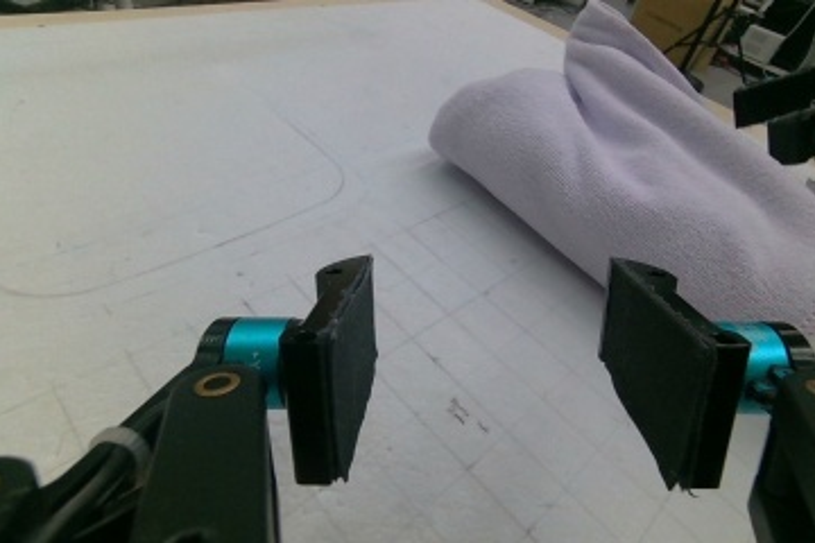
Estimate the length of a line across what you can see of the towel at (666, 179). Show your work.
Physical size ≈ 9.3 cm
Endpoints: (585, 270), (718, 122)
Size in pixels = √((718 - 585)² + (270 - 122)²) = 199 px
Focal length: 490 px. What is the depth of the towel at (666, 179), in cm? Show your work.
Distance = focal length × physical size / size in pixels = 490 × 9.3 / 199 = 22.9 cm
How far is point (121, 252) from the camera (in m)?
0.183
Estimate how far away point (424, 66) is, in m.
0.366
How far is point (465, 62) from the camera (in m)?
0.388
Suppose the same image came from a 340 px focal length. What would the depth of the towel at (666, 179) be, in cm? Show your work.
Distance = focal length × physical size / size in pixels = 340 × 9.3 / 199 = 15.9 cm
